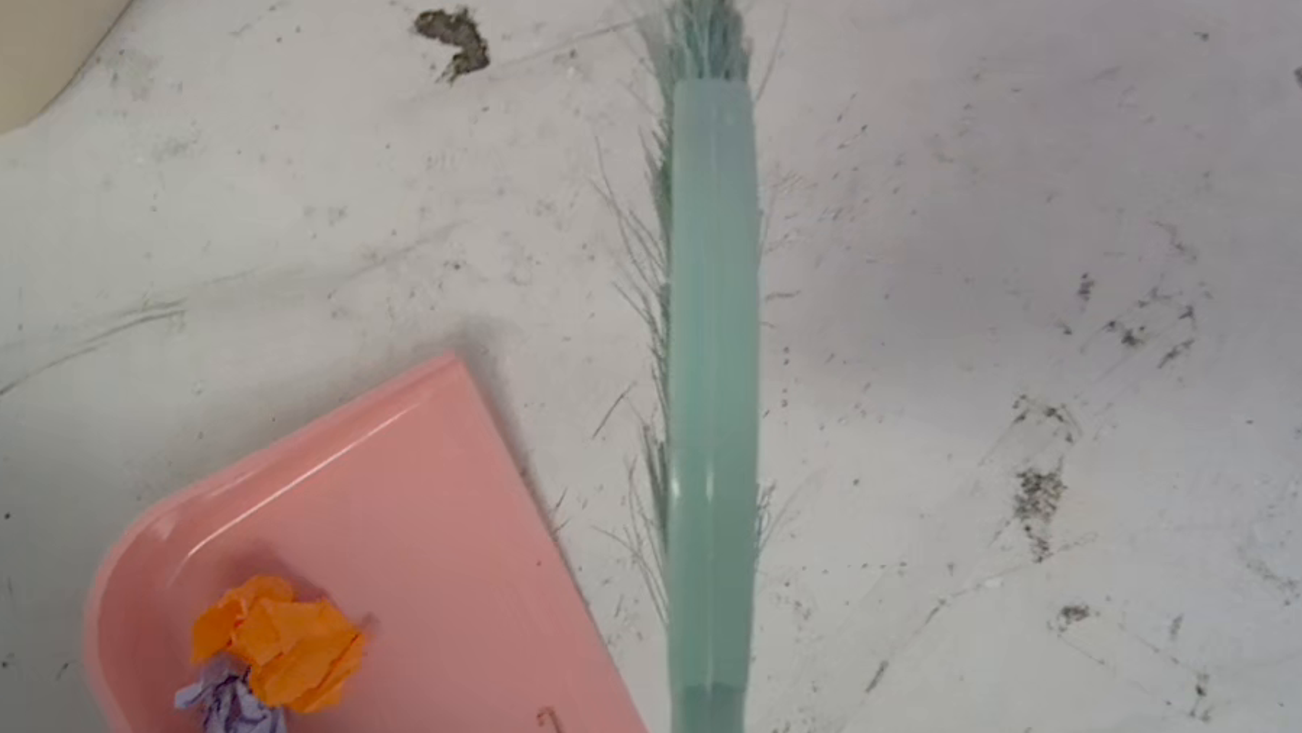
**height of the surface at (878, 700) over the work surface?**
0 mm

